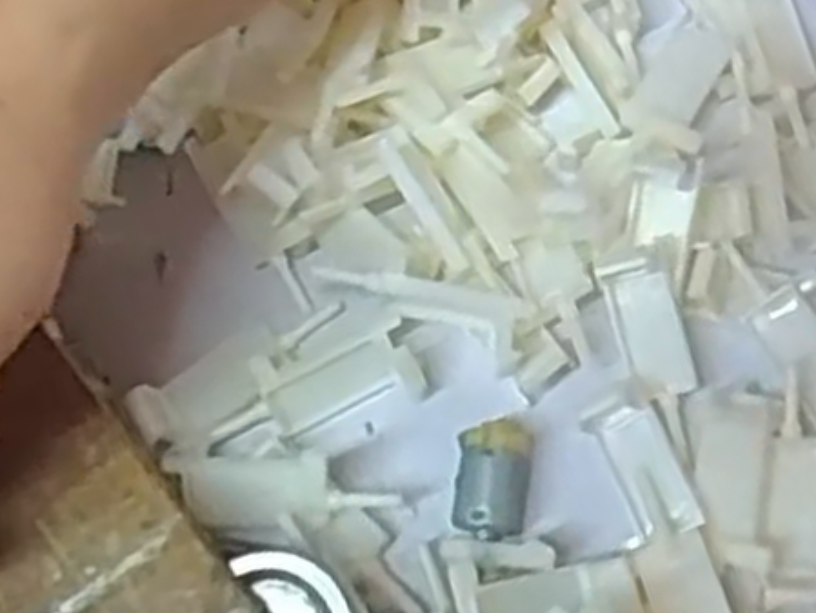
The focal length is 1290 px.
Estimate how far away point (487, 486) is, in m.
0.32
